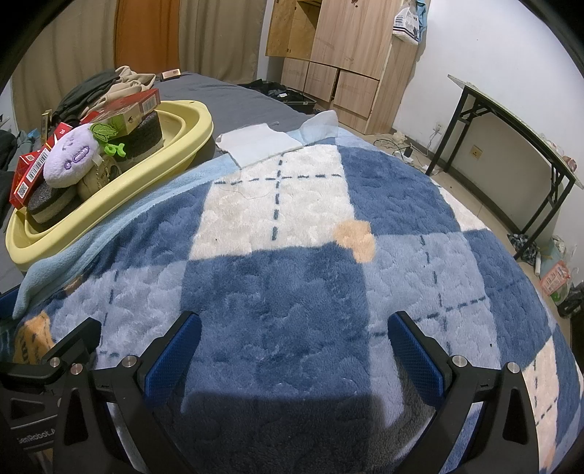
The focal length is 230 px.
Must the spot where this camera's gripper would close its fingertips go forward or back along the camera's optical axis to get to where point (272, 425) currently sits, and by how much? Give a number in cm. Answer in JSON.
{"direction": "back", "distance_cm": 4.8}

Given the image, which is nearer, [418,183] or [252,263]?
[252,263]

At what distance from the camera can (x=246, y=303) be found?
0.11 meters

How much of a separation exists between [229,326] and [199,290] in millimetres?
26

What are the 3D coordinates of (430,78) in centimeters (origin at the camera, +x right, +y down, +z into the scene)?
(111.8, -139.8, 118.1)

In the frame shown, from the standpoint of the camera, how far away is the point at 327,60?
1360 millimetres

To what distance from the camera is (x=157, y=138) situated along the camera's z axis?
0.635 ft

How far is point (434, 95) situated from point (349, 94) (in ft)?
2.35

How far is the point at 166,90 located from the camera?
388 millimetres

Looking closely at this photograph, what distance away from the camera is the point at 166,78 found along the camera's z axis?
449 millimetres

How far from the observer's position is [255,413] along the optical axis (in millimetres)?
84

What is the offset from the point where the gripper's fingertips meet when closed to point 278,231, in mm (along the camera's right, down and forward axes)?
(-9, -50, 14)

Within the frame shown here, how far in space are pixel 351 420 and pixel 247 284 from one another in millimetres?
87

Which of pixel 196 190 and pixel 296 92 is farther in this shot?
pixel 296 92

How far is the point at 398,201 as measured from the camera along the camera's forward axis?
6.95 inches

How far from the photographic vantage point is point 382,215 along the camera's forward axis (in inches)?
6.40

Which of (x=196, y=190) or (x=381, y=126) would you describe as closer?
(x=196, y=190)

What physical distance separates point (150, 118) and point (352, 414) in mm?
290

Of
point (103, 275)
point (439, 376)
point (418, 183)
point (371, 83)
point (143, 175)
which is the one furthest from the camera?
point (371, 83)

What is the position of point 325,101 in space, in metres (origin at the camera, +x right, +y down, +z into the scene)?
(0.290, -1.283, 1.625)

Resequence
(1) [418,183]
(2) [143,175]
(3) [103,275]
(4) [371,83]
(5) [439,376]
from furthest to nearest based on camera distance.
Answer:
(4) [371,83] > (1) [418,183] > (2) [143,175] > (3) [103,275] > (5) [439,376]

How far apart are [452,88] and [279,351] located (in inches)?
81.53

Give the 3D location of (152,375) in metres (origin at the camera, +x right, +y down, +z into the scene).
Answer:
(-0.044, 0.038, 0.055)

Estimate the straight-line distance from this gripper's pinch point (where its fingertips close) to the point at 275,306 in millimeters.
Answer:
19

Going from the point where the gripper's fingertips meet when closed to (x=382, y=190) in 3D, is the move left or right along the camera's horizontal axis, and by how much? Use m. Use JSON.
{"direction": "right", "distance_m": 0.078}

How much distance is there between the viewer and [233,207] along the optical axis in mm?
153

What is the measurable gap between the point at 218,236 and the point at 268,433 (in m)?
0.11
